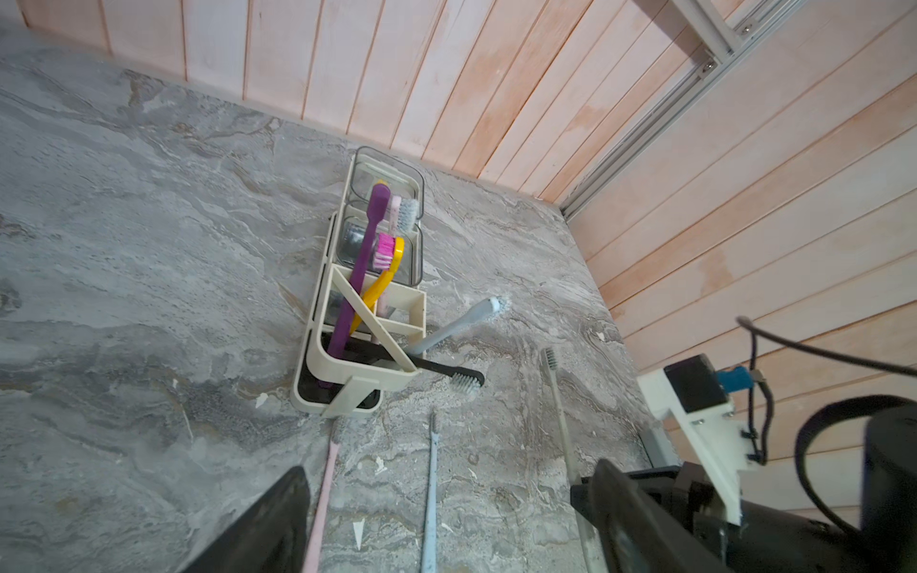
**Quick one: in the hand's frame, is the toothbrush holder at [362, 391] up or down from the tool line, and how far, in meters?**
You'd move 0.083 meters down.

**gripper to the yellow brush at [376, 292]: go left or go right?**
Left, no doubt.

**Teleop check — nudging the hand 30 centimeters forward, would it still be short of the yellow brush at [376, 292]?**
no

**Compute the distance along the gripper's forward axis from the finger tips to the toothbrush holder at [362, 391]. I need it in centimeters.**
That'd be 12.2 centimeters.

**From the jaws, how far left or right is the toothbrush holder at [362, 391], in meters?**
Close to 0.066 meters to the left.

